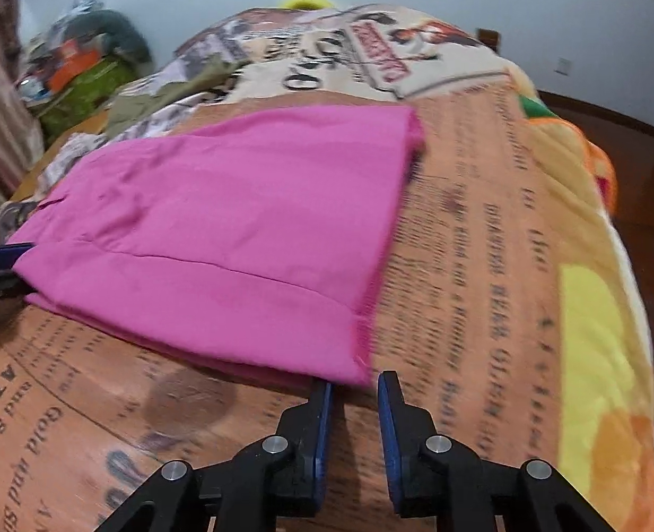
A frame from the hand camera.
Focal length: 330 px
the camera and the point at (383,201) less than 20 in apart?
yes
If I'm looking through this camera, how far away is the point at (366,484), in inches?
4.0 in
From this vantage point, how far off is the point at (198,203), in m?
0.203 m
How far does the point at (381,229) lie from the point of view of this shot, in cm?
19.2 cm
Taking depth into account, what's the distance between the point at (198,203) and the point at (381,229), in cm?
12.0 cm
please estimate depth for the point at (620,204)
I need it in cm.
88.7 cm
